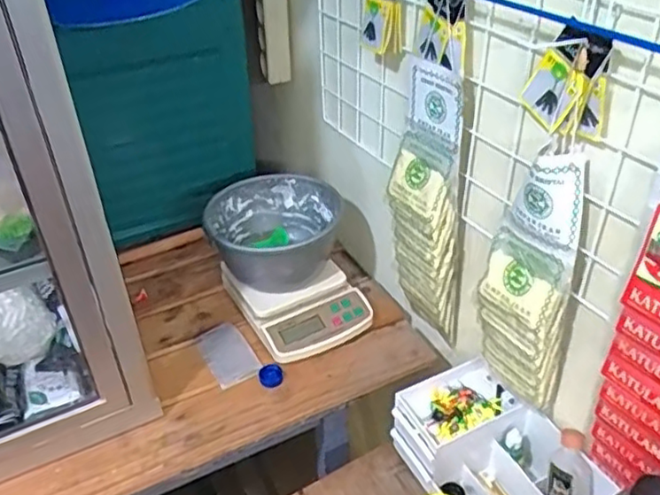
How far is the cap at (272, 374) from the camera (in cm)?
84.5
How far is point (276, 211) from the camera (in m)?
0.910
